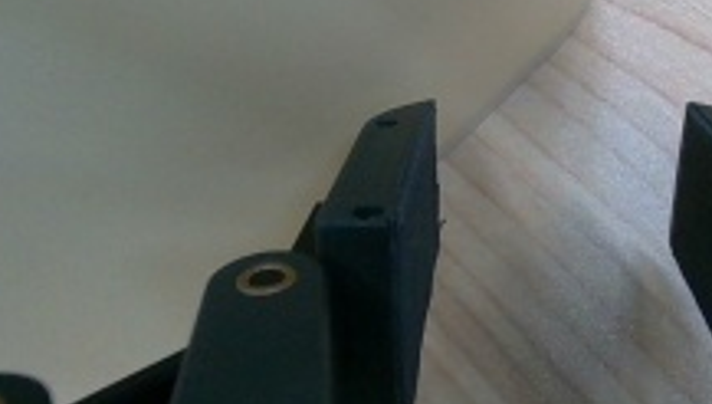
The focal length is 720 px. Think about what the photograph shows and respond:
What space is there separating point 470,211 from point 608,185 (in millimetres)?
25

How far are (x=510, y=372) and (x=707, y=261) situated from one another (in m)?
0.040

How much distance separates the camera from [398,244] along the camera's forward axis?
0.073 metres

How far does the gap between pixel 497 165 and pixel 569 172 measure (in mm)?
13

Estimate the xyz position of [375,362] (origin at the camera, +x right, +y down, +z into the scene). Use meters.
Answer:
(0.002, 0.017, 0.078)

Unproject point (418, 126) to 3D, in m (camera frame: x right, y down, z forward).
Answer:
(0.008, -0.010, 0.091)

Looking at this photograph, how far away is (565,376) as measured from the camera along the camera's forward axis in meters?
0.111

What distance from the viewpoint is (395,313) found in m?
0.076

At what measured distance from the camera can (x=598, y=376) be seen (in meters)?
0.110

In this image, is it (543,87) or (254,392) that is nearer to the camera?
(254,392)

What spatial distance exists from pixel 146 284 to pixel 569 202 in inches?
2.69

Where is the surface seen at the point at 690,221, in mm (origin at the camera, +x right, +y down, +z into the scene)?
(44, 3, 89)

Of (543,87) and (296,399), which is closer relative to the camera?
(296,399)

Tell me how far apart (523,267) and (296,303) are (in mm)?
61

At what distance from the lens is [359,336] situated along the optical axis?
3.04 inches

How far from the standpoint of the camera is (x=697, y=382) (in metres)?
0.106

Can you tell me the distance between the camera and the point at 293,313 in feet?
0.220

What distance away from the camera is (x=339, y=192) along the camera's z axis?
7.9 centimetres

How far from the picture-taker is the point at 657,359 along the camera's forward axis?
10.9 cm
